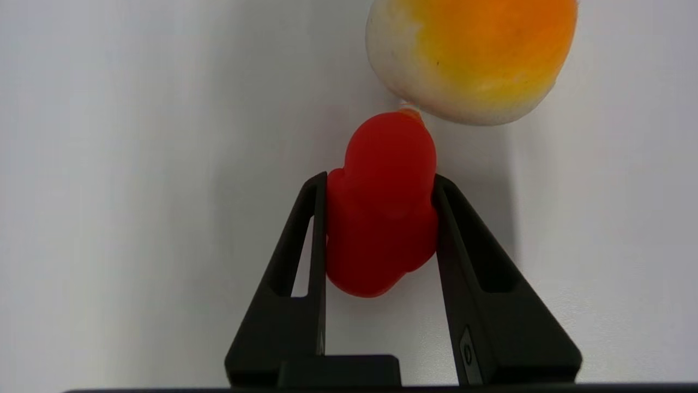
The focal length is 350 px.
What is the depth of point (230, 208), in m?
0.137
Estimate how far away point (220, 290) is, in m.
0.135
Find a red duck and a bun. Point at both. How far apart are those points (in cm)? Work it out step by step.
Red duck: at (381, 202), depth ≈ 9.4 cm
Bun: at (472, 57), depth ≈ 9.5 cm
Gap across the image ≈ 4.7 cm
Depth gap = 9.5 - 9.4 = 0.1 cm
Straight-line distance = √(gap across the image² + depth gap²) = √(4.7² + 0.1²) = 4.7 cm
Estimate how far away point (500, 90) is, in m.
0.098
